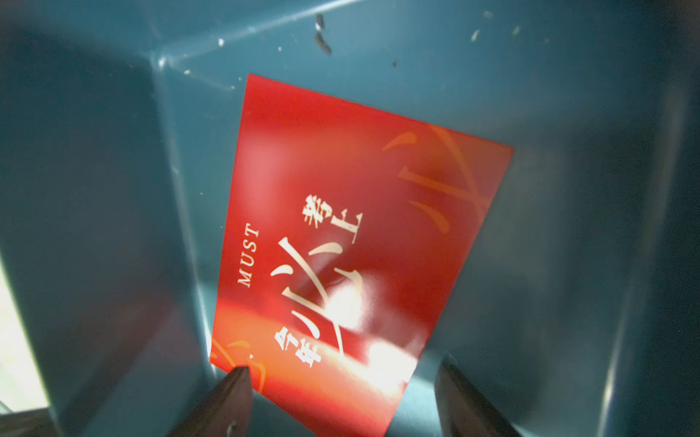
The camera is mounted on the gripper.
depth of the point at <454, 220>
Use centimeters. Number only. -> 8.2
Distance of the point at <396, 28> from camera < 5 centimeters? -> no
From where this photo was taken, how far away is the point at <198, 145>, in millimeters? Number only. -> 109
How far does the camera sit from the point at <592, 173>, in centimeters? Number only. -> 6.9
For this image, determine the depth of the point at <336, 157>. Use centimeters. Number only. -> 9.0
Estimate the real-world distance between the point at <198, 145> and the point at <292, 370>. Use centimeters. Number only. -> 10.5
